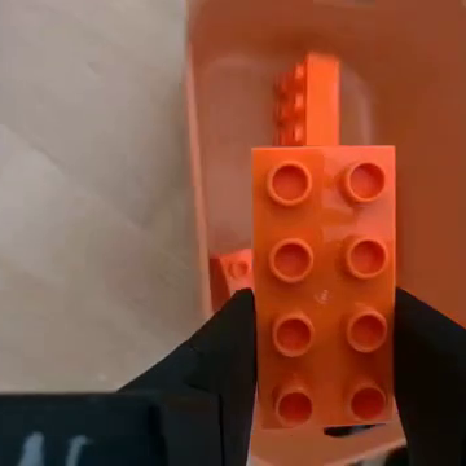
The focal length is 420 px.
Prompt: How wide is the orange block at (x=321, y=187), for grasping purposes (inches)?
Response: Close to 1.2 in.

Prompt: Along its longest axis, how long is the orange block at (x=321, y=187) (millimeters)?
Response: I'd say 62 mm.

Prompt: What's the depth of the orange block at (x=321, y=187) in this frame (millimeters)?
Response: The orange block at (x=321, y=187) sits about 92 mm away.

